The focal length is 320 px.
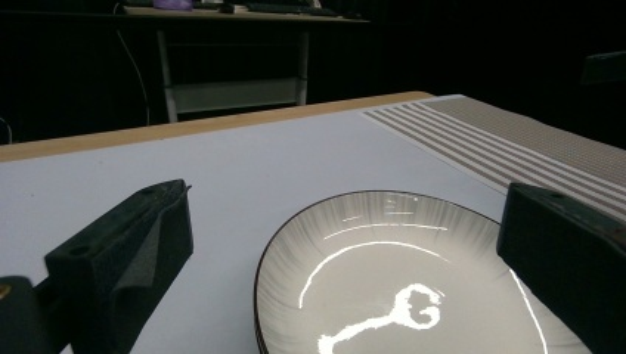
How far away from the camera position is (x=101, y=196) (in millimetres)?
289

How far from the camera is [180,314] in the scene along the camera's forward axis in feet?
0.645

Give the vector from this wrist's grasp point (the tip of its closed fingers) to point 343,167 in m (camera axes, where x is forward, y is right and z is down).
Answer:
(0.261, 0.026, -0.017)

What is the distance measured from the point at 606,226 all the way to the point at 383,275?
0.550 feet

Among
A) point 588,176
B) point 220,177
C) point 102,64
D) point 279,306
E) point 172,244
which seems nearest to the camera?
point 172,244

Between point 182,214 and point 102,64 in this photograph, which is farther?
point 102,64

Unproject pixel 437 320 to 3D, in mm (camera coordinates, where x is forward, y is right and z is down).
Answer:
(198, 78, 90)

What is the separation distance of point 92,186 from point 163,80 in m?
1.408

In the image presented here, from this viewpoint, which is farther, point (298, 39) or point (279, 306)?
point (298, 39)

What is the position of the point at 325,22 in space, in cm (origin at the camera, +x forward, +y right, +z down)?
(134.3, 5.8, -64.9)

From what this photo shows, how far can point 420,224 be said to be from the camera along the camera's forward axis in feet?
0.806

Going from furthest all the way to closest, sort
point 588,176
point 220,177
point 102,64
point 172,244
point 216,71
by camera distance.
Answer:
point 216,71 → point 102,64 → point 588,176 → point 220,177 → point 172,244

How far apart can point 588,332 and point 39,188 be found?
0.384 metres

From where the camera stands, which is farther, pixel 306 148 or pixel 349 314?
pixel 306 148

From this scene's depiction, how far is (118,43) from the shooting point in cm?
137.4

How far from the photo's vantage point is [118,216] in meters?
0.063

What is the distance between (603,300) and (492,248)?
0.172 metres

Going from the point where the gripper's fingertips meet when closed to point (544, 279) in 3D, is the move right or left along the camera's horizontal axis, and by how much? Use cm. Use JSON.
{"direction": "right", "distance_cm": 4.6}

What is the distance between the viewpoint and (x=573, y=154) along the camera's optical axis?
0.446 metres

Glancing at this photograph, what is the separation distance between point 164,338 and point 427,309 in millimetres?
161

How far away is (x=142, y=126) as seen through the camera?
5.138 feet

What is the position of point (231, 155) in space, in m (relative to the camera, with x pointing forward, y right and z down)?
(0.377, -0.095, -0.025)

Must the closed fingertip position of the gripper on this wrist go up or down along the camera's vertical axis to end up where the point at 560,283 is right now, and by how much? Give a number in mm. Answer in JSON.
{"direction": "down", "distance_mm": 18}

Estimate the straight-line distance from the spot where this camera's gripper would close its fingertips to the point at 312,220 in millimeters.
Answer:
112

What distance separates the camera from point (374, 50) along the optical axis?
70.15 inches

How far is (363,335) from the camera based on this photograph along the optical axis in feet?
0.606

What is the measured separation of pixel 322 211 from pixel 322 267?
0.127 feet
